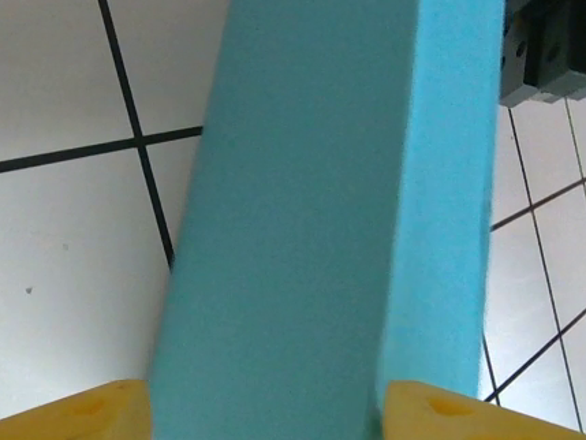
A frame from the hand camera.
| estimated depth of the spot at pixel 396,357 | 11.0 cm |
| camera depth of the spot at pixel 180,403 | 17.3 cm |
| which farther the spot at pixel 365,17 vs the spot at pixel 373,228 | The spot at pixel 365,17 |
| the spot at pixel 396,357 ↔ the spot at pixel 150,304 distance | 12.5 cm |
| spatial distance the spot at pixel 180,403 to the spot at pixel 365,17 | 13.0 cm |
